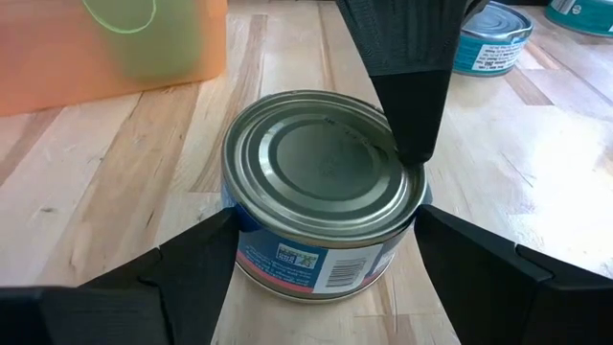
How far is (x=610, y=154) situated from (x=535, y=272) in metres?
0.208

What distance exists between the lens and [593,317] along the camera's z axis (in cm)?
4.8

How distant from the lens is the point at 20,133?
188 millimetres

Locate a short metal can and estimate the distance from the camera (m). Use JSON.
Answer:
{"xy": [316, 164], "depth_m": 0.115}

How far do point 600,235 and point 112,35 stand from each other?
0.290m

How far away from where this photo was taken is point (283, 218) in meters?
0.098

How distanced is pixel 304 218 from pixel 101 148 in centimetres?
15.0

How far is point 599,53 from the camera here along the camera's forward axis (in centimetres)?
29.5

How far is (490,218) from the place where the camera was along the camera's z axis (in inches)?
6.36

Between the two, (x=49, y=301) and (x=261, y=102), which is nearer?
(x=49, y=301)

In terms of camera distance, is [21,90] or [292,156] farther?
[21,90]

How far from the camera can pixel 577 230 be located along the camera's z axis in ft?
0.519

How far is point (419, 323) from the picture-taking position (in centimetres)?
12.4

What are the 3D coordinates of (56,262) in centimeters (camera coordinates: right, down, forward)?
(-10.9, 4.0, 13.5)

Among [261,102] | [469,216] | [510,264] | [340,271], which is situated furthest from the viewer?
[469,216]

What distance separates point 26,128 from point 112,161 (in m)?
0.068

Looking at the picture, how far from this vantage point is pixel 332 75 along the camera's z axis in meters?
0.251

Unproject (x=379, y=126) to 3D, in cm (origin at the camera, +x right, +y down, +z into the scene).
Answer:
(3.1, -1.8, 13.0)
